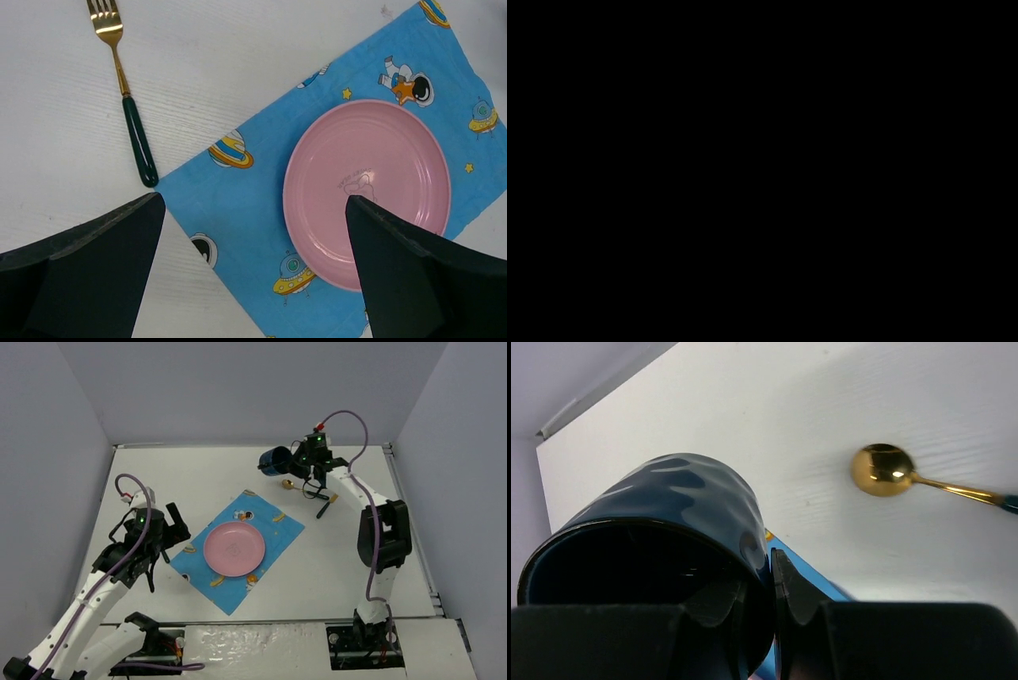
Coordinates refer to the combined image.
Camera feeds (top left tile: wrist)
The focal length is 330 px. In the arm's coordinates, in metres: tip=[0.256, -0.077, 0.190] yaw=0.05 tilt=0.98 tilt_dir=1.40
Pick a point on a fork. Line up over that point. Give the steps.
Fork: at (123, 84)
Going straight down, the gripper lands at: (206, 191)
Error right in the image: about -0.076 m
Error up in the image: about 0.097 m
Image right, in the arm's axes = (cos(yaw), sin(yaw)) = (cos(0.05), sin(0.05)) = (0.999, 0.050)
Image up, in the arm's axes = (-sin(yaw), cos(yaw)) = (-0.050, 0.999)
Move = error right * image right + error up * image up = -0.076 * (0.999, 0.050) + 0.097 * (-0.050, 0.999) = (-0.081, 0.093) m
Target = tip + move = (0.256, -0.077) + (-0.081, 0.093) = (0.175, 0.016) m
Length of the move = sqrt((-0.081)^2 + 0.093^2) = 0.123 m
Lined up before moving (within 0.02 m)? 0.123 >= 0.02, so no
